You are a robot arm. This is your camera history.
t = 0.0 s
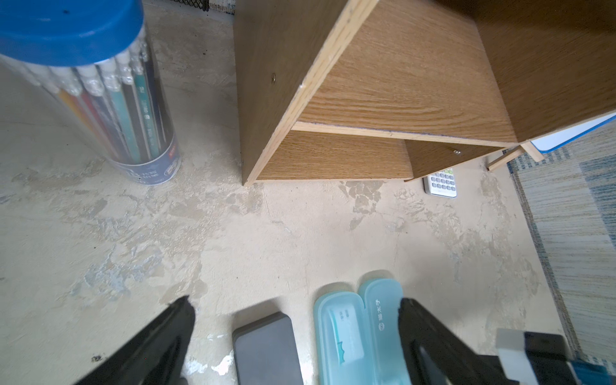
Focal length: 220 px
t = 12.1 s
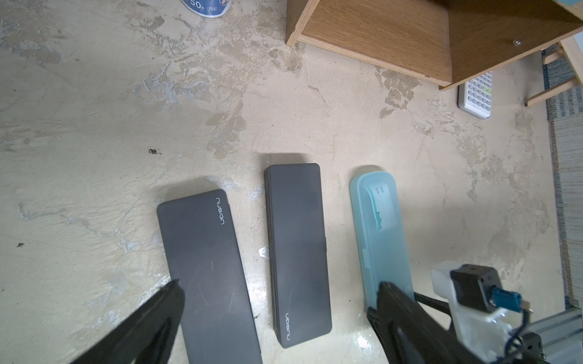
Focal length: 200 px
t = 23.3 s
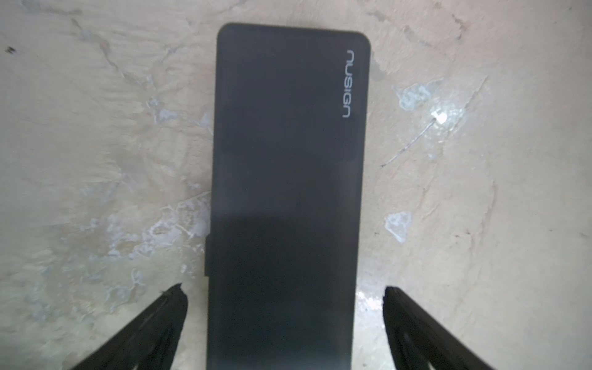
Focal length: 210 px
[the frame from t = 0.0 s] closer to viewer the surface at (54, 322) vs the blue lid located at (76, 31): The blue lid located at (76, 31)
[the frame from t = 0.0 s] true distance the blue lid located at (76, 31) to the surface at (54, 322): 257 millimeters
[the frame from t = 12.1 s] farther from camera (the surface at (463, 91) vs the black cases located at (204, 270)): The surface at (463, 91)
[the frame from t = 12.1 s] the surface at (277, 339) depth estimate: 252 millimeters
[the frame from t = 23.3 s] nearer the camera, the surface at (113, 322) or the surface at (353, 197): The surface at (353, 197)
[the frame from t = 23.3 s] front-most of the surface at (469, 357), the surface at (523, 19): The surface at (469, 357)
